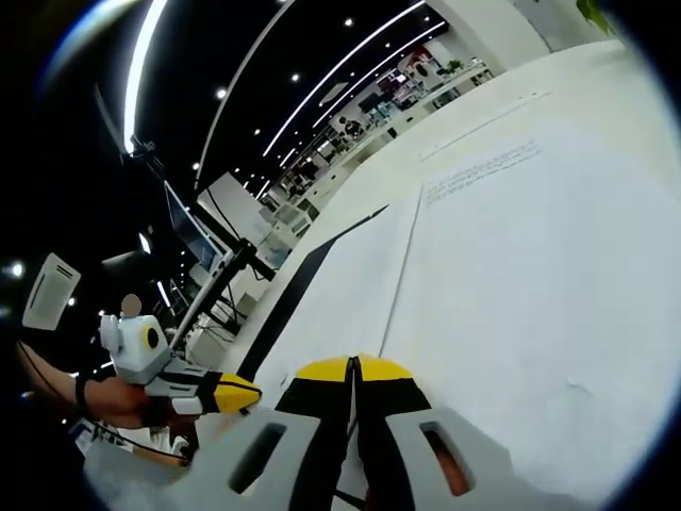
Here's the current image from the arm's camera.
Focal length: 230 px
Give the depth of the point at column 457, row 115 relative to the camera.
About 441 mm

Say which is more distant from the camera: the point at column 262, row 251 or the point at column 237, row 421.
The point at column 262, row 251

I need to know which of the point at column 237, row 433 and the point at column 269, row 342 is farther from the camera.
The point at column 269, row 342

